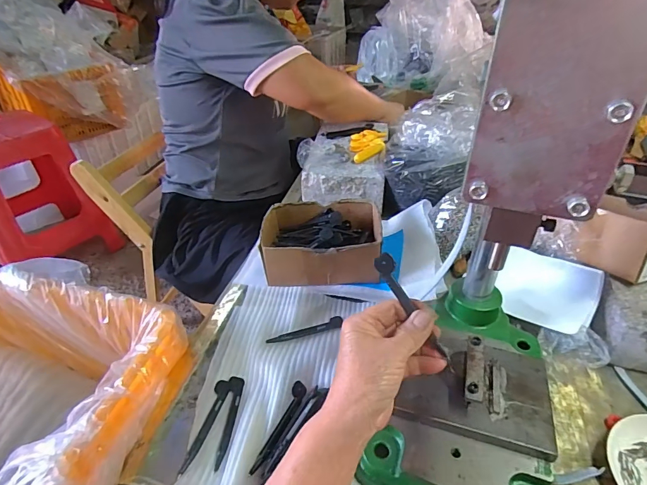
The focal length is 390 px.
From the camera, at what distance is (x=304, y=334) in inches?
19.34

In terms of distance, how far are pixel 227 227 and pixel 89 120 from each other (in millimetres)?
912

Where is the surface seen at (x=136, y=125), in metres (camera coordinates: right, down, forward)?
(-0.769, -0.481, 1.620)

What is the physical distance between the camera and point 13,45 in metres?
1.239

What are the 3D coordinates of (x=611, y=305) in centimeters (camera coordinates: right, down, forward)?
(33.1, 7.3, 45.3)

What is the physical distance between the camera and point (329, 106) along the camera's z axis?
2.222 feet

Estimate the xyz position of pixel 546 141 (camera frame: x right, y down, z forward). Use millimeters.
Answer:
(125, -57, 220)

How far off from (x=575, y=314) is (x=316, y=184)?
0.411 meters

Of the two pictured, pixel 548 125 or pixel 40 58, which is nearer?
pixel 548 125

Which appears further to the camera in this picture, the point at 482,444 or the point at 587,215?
the point at 482,444

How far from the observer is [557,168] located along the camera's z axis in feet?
0.743

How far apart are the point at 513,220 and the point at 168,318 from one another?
14.88 inches

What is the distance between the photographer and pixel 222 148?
2.598 ft

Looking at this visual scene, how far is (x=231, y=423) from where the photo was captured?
39.1cm

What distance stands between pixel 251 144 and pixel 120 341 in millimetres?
471

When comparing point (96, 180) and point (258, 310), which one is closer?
point (258, 310)

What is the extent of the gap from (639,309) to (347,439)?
0.371 m

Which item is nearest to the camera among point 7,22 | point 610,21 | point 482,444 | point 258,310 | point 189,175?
point 610,21

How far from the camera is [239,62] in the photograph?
0.649 m

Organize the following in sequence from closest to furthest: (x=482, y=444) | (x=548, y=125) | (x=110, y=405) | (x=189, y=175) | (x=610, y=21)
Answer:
(x=610, y=21), (x=548, y=125), (x=482, y=444), (x=110, y=405), (x=189, y=175)

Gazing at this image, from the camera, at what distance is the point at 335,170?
661mm

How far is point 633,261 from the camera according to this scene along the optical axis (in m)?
0.446

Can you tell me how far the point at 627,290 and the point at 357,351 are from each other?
0.363 meters
